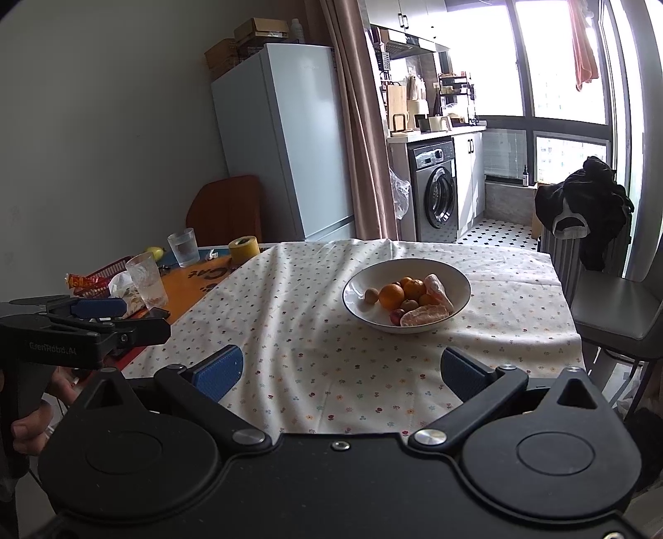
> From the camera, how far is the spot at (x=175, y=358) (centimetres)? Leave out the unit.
46.8
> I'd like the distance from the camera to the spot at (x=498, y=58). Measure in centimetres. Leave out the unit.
206.2
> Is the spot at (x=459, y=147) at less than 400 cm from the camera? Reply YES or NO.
YES
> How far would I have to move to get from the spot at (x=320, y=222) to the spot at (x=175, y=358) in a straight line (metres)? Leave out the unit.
1.009
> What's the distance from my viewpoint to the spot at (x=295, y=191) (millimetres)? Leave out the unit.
1244
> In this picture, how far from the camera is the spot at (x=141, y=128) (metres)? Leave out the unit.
1.118
